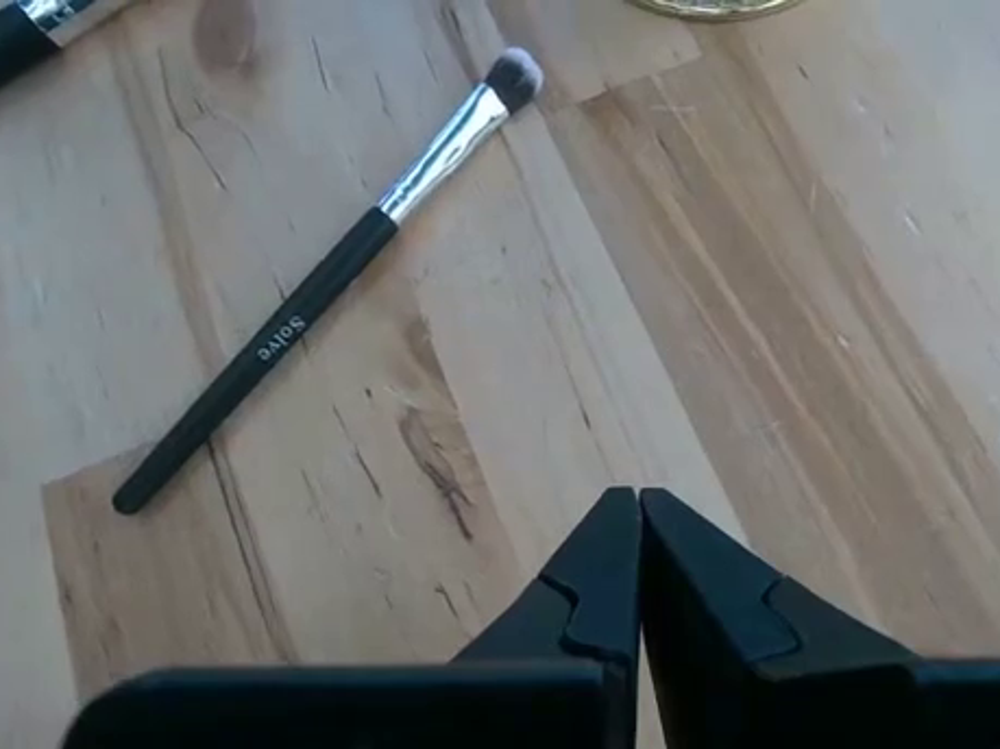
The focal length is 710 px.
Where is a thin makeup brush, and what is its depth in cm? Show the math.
Location: (510, 86)
Opposite edges: (114, 499), (532, 61)
Size in pixels = sqrt((532 - 114)**2 + (499 - 61)**2) = 605 px
Physical size ~ 13.6 cm
Distance from the camera = focal length * physical size / size in pixels = 710 * 13.6 / 605 = 16.0 cm
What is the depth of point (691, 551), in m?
0.08
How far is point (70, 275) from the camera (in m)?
0.17
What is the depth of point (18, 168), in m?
0.18
